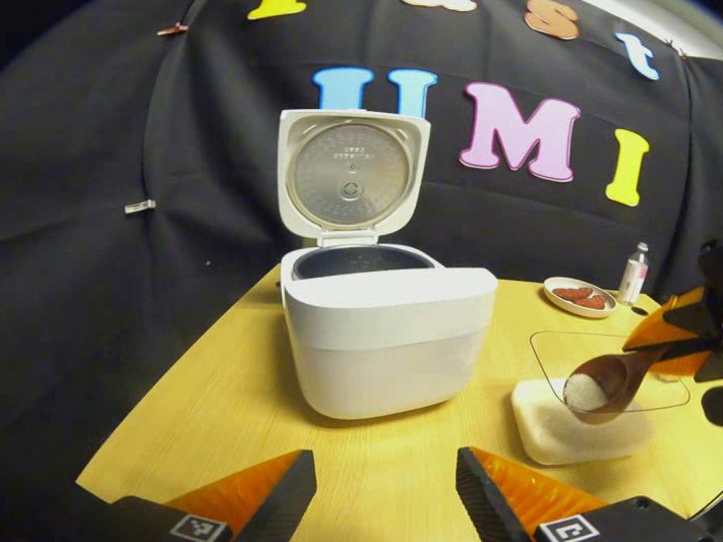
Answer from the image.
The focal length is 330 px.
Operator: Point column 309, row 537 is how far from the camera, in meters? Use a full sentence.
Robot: In camera coordinates, point column 309, row 537 has a depth of 0.191 m.
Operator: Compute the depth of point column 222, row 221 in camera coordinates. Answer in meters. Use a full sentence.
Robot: The estimated depth of point column 222, row 221 from the camera is 0.889 m.
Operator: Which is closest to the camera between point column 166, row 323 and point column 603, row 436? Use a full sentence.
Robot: Between point column 166, row 323 and point column 603, row 436, the one closer to the camera is point column 603, row 436.
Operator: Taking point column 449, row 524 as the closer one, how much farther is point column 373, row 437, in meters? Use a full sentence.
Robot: Relative to the camera, point column 373, row 437 is deeper than point column 449, row 524 by 0.120 m.
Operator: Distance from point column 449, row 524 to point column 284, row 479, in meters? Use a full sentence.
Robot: The distance separating point column 284, row 479 and point column 449, row 524 is roughly 0.228 m.
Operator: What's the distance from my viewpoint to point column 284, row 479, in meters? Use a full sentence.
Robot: From where the picture was taken, point column 284, row 479 is about 0.100 m away.
